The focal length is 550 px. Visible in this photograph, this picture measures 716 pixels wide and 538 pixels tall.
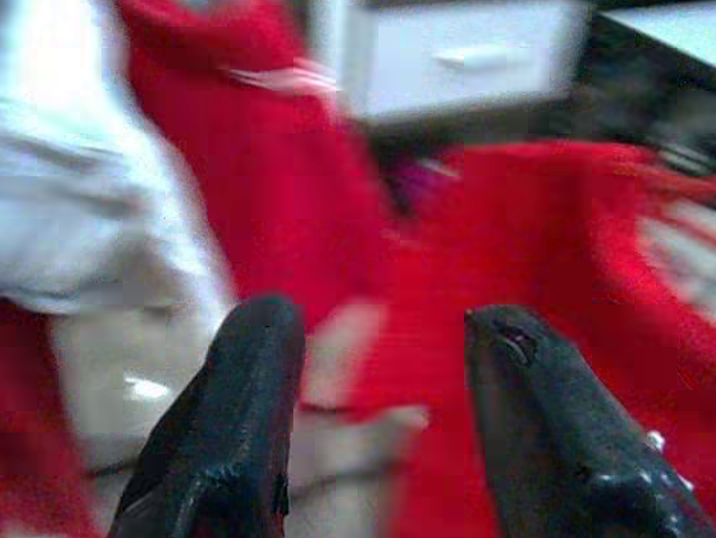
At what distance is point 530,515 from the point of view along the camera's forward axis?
0.069 meters

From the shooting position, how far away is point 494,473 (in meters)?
0.083

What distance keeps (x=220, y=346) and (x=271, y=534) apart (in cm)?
2.6

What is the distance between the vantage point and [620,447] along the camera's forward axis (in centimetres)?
6.1

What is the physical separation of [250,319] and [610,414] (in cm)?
5.2

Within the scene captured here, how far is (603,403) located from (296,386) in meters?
0.044

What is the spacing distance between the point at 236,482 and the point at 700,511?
1.97 inches

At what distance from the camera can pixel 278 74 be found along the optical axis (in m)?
0.305

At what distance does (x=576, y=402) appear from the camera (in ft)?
0.218

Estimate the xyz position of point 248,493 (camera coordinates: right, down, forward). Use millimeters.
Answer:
(-12, 25, 59)

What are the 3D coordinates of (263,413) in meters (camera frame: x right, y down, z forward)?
(-0.012, 0.018, 0.066)

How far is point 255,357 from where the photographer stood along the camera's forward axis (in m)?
0.074

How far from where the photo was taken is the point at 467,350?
10.1 centimetres

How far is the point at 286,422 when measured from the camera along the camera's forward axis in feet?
0.244

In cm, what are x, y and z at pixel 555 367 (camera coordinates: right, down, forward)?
(2.6, 1.3, 7.2)

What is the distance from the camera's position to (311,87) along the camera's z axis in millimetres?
304
